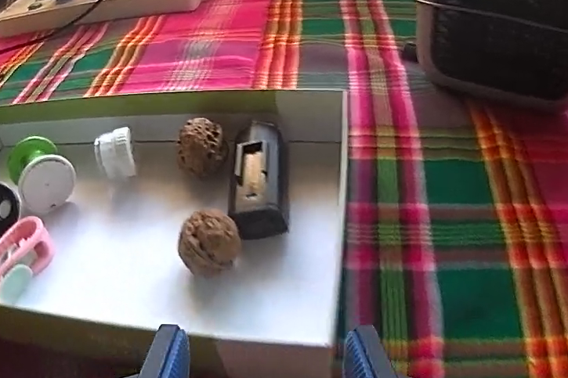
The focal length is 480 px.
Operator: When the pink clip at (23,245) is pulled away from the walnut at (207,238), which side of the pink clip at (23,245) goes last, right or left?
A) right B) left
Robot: A
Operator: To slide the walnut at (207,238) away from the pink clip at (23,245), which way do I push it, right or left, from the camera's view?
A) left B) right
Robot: B
